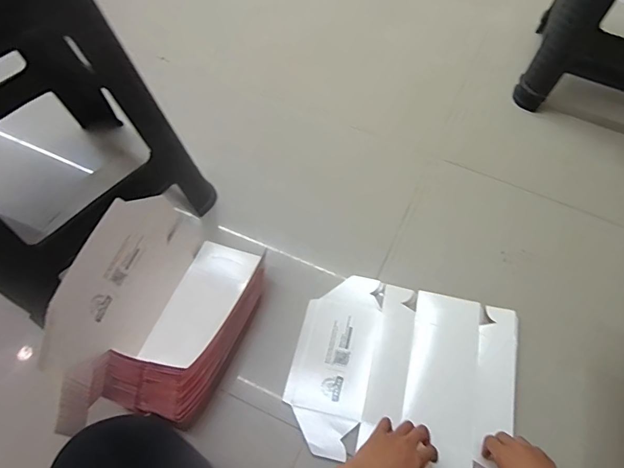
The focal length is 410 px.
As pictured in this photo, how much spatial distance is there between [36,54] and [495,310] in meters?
0.925

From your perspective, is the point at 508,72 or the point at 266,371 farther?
the point at 508,72

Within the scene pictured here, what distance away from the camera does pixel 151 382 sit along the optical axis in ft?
1.928

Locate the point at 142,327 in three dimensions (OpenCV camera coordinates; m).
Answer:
(-0.260, 0.145, 0.664)

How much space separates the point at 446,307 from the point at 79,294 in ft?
1.816

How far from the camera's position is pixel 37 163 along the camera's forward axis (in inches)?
36.26

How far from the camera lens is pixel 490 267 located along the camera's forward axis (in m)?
0.756

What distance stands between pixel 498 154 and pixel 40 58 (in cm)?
92.3

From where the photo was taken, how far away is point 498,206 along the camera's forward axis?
769 millimetres

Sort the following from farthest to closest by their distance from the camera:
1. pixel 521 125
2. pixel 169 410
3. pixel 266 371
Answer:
pixel 521 125
pixel 266 371
pixel 169 410

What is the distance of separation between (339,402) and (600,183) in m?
0.736

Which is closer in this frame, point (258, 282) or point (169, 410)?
point (169, 410)

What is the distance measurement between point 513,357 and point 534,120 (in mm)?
608

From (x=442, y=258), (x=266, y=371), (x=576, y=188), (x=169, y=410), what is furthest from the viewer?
(x=576, y=188)

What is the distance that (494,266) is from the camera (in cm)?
75.4

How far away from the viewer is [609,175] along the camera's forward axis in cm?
87.3

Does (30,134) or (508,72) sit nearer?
(30,134)

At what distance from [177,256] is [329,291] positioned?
0.267m

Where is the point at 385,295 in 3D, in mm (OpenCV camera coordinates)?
(129, 108, 713)

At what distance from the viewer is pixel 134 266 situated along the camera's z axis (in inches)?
25.40

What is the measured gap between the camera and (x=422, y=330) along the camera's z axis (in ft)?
2.264

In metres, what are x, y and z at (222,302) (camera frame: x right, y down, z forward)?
(-0.135, 0.105, 0.644)

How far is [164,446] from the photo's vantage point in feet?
1.696
